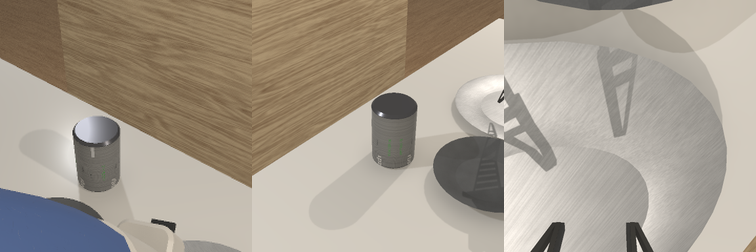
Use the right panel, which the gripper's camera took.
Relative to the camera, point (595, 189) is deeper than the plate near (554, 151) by 0.03 metres.
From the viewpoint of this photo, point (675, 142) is 0.17 metres away.
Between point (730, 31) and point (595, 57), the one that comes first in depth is point (595, 57).
